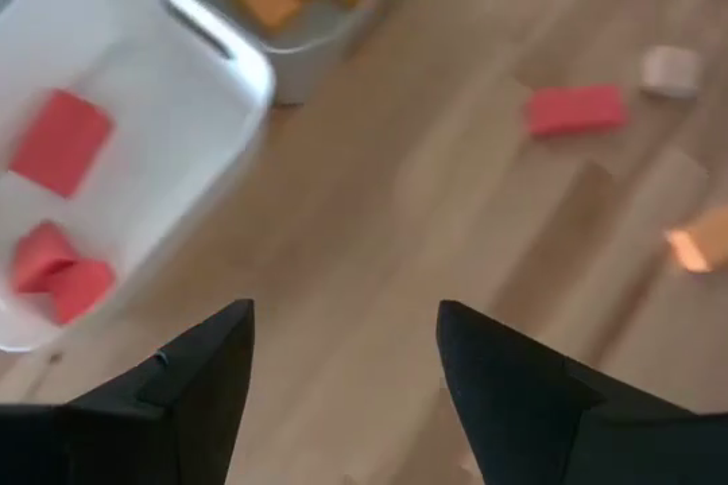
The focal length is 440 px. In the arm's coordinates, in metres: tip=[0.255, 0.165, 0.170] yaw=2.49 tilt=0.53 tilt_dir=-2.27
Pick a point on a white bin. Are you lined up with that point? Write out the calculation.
White bin: pixel (162, 62)
Where the gripper would land: (323, 326)
Offset right in the picture ≈ -0.112 m
Offset up in the picture ≈ 0.183 m
Picture right, in the arm's axes = (cos(yaw), sin(yaw)) = (cos(2.49), sin(2.49)) = (-0.795, 0.606)
Picture up, in the arm's axes = (-sin(yaw), cos(yaw)) = (-0.606, -0.795)
Move = offset right · picture right + offset up · picture up = -0.112 · (-0.795, 0.606) + 0.183 · (-0.606, -0.795) = (-0.022, -0.213) m
Goal = tip + move = (0.255, 0.165) + (-0.022, -0.213) = (0.233, -0.048) m
Length of the move = √((-0.022)² + (-0.213)²) = 0.214 m
Lined up (within 0.02 m)? 0.214 ≥ 0.02, so no
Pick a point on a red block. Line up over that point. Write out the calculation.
Red block: pixel (65, 135)
Where the gripper would land: (323, 326)
Offset right in the picture ≈ -0.167 m
Offset up in the picture ≈ 0.122 m
Picture right, in the arm's axes = (cos(yaw), sin(yaw)) = (cos(2.49), sin(2.49)) = (-0.795, 0.606)
Picture up, in the arm's axes = (-sin(yaw), cos(yaw)) = (-0.606, -0.795)
Move = offset right · picture right + offset up · picture up = -0.167 · (-0.795, 0.606) + 0.122 · (-0.606, -0.795) = (0.059, -0.198) m
Goal = tip + move = (0.255, 0.165) + (0.059, -0.198) = (0.314, -0.033) m
Length of the move = √(0.059² + (-0.198)²) = 0.207 m
Lined up before moving (within 0.02 m)? 0.207 ≥ 0.02, so no
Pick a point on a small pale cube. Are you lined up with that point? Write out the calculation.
Small pale cube: pixel (670, 62)
Where the gripper would land: (323, 326)
Offset right in the picture ≈ 0.251 m
Offset up in the picture ≈ 0.185 m
Picture right, in the arm's axes = (cos(yaw), sin(yaw)) = (cos(2.49), sin(2.49)) = (-0.795, 0.606)
Picture up, in the arm's axes = (-sin(yaw), cos(yaw)) = (-0.606, -0.795)
Move = offset right · picture right + offset up · picture up = 0.251 · (-0.795, 0.606) + 0.185 · (-0.606, -0.795) = (-0.312, 0.005) m
Goal = tip + move = (0.255, 0.165) + (-0.312, 0.005) = (-0.057, 0.170) m
Length of the move = √((-0.312)² + 0.005²) = 0.312 m
Lined up (within 0.02 m)? 0.312 ≥ 0.02, so no
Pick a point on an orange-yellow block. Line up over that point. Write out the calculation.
Orange-yellow block: pixel (704, 241)
Where the gripper would land: (323, 326)
Offset right in the picture ≈ 0.258 m
Offset up in the picture ≈ 0.054 m
Picture right, in the arm's axes = (cos(yaw), sin(yaw)) = (cos(2.49), sin(2.49)) = (-0.795, 0.606)
Picture up, in the arm's axes = (-sin(yaw), cos(yaw)) = (-0.606, -0.795)
Move = offset right · picture right + offset up · picture up = 0.258 · (-0.795, 0.606) + 0.054 · (-0.606, -0.795) = (-0.238, 0.113) m
Goal = tip + move = (0.255, 0.165) + (-0.238, 0.113) = (0.017, 0.278) m
Length of the move = √((-0.238)² + 0.113²) = 0.263 m
Lined up before moving (within 0.02 m)? 0.263 ≥ 0.02, so no
